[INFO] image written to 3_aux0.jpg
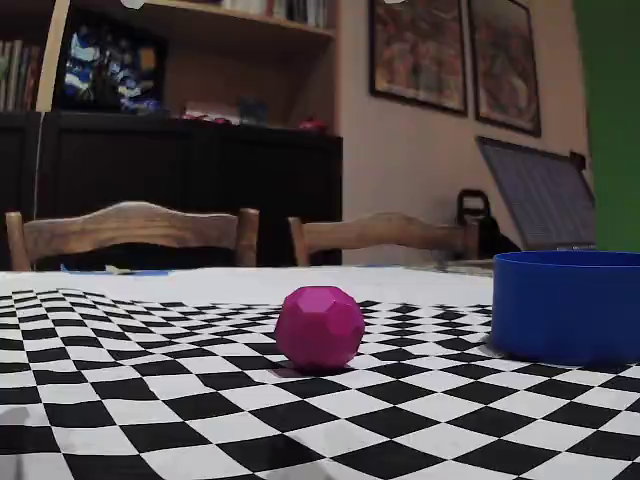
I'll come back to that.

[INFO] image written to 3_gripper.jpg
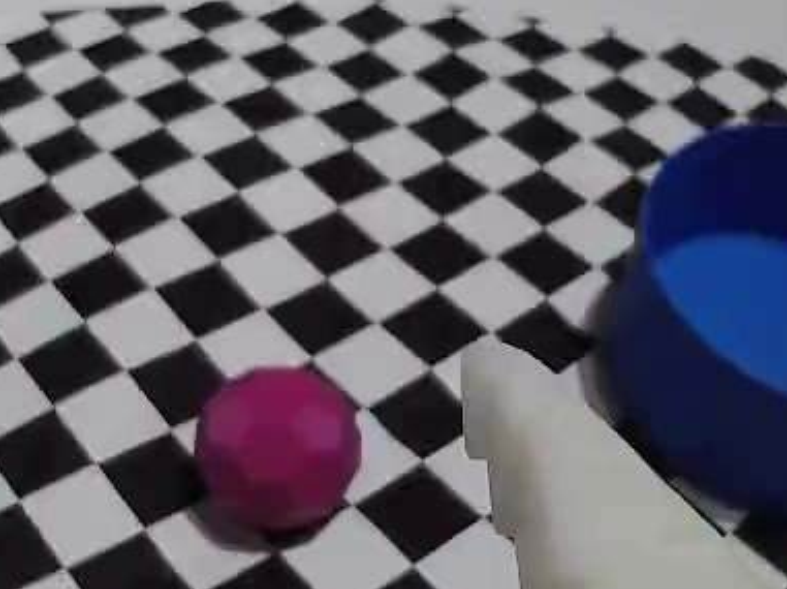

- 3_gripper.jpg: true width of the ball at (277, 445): 3 centimetres
